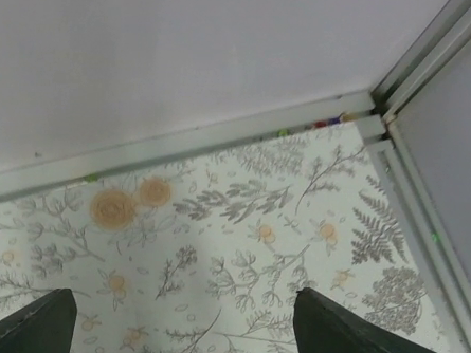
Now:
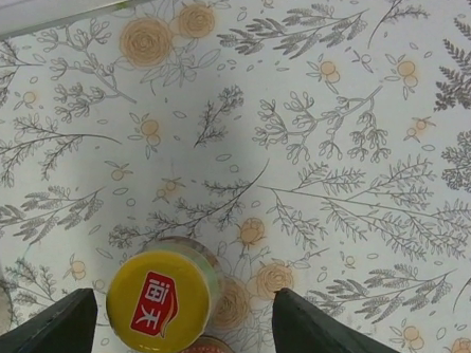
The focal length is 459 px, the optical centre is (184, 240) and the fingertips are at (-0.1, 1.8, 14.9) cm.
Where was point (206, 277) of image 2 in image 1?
out of view
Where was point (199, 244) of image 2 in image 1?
out of view
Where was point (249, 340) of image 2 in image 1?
out of view
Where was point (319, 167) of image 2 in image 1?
[263, 314]
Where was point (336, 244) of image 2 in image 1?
out of view
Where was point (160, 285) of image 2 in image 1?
out of view
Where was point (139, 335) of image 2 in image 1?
out of view
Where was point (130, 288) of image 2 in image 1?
out of view
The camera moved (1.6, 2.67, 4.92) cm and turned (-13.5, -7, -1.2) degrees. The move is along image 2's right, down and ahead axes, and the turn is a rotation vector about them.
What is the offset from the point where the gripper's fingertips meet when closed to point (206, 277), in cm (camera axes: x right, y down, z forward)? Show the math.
Same point in image 1: out of view, so can't triangulate
Depth ≈ 15.5 cm
Right of the camera = (x − centre x) × depth / focal length = (206 − 184) × 15.5 / 459 = 0.7 cm
Down from the camera = (y − centre y) × depth / focal length = (277 − 240) × 15.5 / 459 = 1.2 cm
Offset = (right, down, depth) − fingertips = (0.7, 1.2, 15.5) − (-0.1, 1.8, 14.9) = (0.8, -0.6, 0.6) cm
Between the fingers? maybe
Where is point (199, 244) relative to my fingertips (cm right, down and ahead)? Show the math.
Same point in image 1: out of view, so can't triangulate
Depth ≈ 33.1 cm
Right of the camera = (x − centre x) × depth / focal length = (199 − 184) × 33.1 / 459 = 1.1 cm
Down from the camera = (y − centre y) × depth / focal length = (244 − 240) × 33.1 / 459 = 0.3 cm
Offset = (right, down, depth) − fingertips = (1.1, 0.3, 33.1) − (-0.1, 1.8, 14.9) = (1.2, -1.5, 18.2) cm
Between the fingers? no
